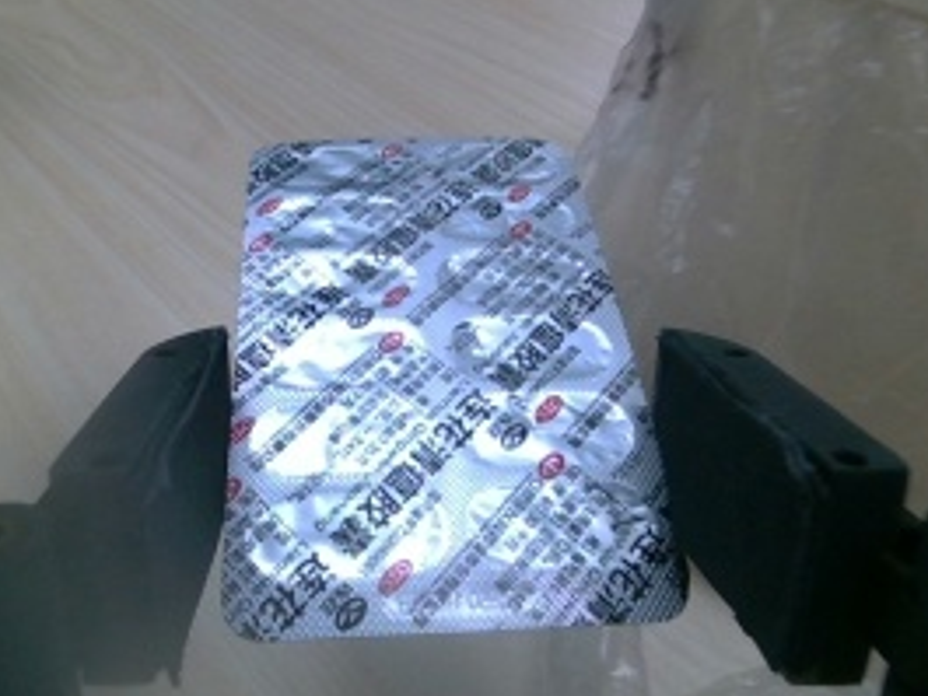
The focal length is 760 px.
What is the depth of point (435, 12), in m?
0.365
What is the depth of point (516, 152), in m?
0.115
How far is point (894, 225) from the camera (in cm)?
12.6
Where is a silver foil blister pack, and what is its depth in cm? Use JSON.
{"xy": [446, 501], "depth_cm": 8.3}
